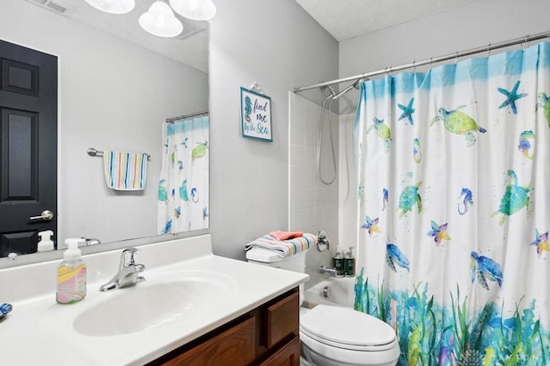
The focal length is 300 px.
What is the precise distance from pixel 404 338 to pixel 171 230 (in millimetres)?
1442

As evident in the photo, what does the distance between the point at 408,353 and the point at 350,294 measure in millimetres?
583

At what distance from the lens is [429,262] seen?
1.67 metres

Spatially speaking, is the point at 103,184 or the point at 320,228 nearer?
the point at 103,184

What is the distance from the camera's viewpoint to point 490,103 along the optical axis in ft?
5.10

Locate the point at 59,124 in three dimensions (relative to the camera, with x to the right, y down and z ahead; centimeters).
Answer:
(-64, -17, 88)

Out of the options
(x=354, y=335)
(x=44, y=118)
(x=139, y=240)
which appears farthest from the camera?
(x=354, y=335)

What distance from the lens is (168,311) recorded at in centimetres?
97

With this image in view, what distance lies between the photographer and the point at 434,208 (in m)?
1.68

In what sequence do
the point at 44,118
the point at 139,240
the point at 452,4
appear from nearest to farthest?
the point at 44,118, the point at 139,240, the point at 452,4

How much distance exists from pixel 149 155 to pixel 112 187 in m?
0.18

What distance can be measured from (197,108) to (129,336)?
95 centimetres

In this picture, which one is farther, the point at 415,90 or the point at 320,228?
the point at 320,228

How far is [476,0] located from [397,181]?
4.68 ft

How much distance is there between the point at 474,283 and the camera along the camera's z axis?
1564 mm

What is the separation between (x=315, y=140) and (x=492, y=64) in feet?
3.59

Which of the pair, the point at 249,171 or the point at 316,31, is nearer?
the point at 249,171

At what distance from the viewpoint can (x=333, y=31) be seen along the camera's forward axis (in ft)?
8.01

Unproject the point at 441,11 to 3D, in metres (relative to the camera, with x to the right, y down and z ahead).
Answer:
(1.21, -1.25, 2.18)

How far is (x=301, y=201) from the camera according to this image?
6.63 ft

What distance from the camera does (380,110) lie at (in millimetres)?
1828

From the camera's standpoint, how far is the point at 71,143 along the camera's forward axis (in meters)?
0.91

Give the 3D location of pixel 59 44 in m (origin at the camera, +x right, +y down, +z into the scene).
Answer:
(-0.65, -0.42, 0.89)
